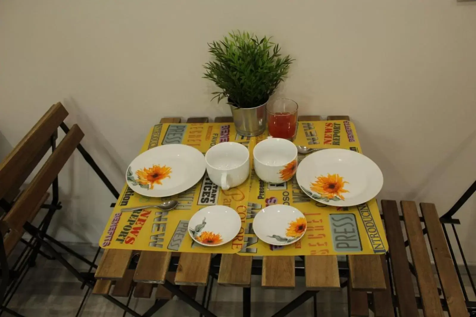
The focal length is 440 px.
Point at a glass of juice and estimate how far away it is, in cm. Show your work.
Pixel: (282, 118)
Opposite edges: (281, 98), (283, 138)
Size in the image = √((283 − 281)² + (138 − 98)²) = 40 px
Real size ≈ 9.5 cm
Depth = focal length × real size ÷ size in the image = 440 × 9.5 ÷ 40 = 104.5 cm
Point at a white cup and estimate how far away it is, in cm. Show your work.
Pixel: (227, 164)
Opposite edges: (225, 189), (229, 142)
Size in the image = √((229 − 225)² + (189 − 142)²) = 47 px
Real size ≈ 10.6 cm
Depth = focal length × real size ÷ size in the image = 440 × 10.6 ÷ 47 = 99.2 cm
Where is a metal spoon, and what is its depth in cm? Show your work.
Pixel: (159, 206)
Opposite edges: (120, 210), (178, 202)
Size in the image = √((178 − 120)² + (210 − 202)²) = 59 px
Real size ≈ 12.2 cm
Depth = focal length × real size ÷ size in the image = 440 × 12.2 ÷ 59 = 91.0 cm
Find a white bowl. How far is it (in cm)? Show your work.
Pixel: (214, 225)
Opposite edges: (188, 231), (240, 220)
Size in the image = √((240 − 188)² + (231 − 220)²) = 53 px
Real size ≈ 10.7 cm
Depth = focal length × real size ÷ size in the image = 440 × 10.7 ÷ 53 = 88.8 cm
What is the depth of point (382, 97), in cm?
110.4
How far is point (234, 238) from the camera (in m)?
0.861
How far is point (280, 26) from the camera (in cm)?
100.0
